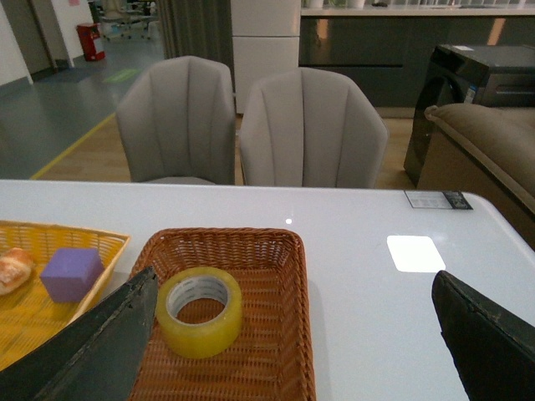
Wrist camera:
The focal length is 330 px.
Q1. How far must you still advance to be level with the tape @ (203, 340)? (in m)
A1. 0.192 metres from the fingertips.

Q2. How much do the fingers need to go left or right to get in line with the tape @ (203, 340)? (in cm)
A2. I'd say 8.7 centimetres left.

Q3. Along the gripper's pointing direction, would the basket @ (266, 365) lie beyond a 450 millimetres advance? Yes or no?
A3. No.

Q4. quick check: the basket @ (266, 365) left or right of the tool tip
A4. Should be left.

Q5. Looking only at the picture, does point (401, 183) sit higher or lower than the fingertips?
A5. Point (401, 183) is higher in the picture.

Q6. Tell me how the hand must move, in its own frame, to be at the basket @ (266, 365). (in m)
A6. Shift 0.011 metres left, 0.316 metres down and 0.185 metres forward.

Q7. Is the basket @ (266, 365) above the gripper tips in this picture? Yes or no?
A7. No.

